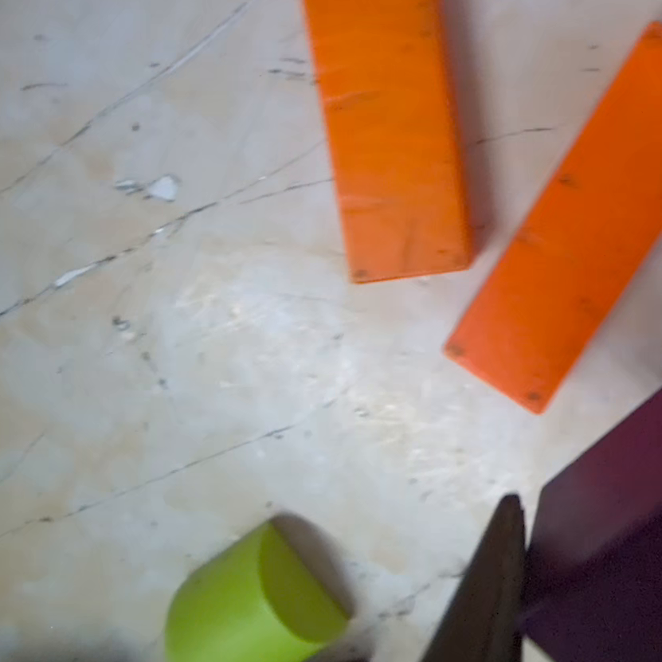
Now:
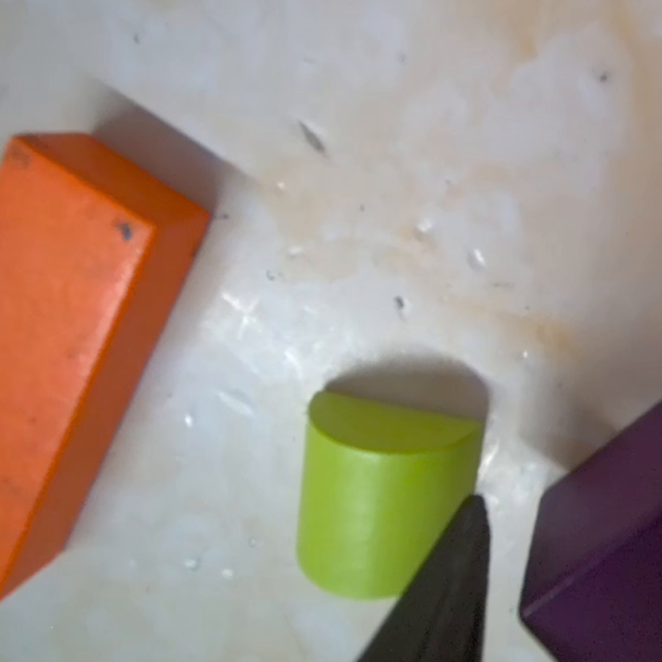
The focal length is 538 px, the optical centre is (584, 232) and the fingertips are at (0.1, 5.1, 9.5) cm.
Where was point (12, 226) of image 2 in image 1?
[637, 91]
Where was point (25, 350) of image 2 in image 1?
[626, 192]
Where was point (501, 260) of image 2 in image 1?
out of view
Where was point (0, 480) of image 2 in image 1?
[579, 300]
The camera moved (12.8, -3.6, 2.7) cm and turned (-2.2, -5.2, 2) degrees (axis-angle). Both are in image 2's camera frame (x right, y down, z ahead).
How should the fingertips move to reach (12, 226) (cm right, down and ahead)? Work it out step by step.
Match in image 1: (637, 91)
Lens distortion: small
Without the rotation = (637, 91) rotated by (2.2, 5.2, -2) degrees = (682, 64)
Parallax in x = 682 - 12 = 670 px
Pixels from centre = 682 - 584 = 98 px
Depth = (focal length × move right - pixels from centre × move ahead) / parallax = (538 × 12.8 - 98 × 2.7) / 670 = (6886.4 - 264.6) / 670 = 6621.8 / 670 = 9.9 cm
Right of the camera = (x - centre x) × depth / focal length = (12 - 584) × 9.9 / 538 = -10.5 cm
Down from the camera = (y - centre y) × depth / focal length = (226 - 232) × 9.9 / 538 = -0.1 cm
From the fingertips = (right, down, depth) - fingertips = (-10.5, -0.1, 9.9) - (0.1, 5.1, 9.5) = (-10.6, -5.2, 0.4) cm
Between the fingers? no
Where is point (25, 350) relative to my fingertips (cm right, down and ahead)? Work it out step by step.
Match in image 1: (626, 192)
Lens distortion: small
Without the rotation = (626, 192) rotated by (2.2, 5.2, -2) degrees = (674, 168)
Parallax in x = 674 - 25 = 649 px
Pixels from centre = 674 - 584 = 90 px
Depth = (focal length × move right - pixels from centre × move ahead) / parallax = (538 × 12.8 - 90 × 2.7) / 649 = (6886.4 - 243) / 649 = 6643.4 / 649 = 10.2 cm
Right of the camera ≈ -10.7 cm
Down from the camera ≈ 2.1 cm
From the fingertips = (right, down, depth) - fingertips = (-10.7, 2.1, 10.2) - (0.1, 5.1, 9.5) = (-10.8, -3.0, 0.7) cm
Between the fingers? no
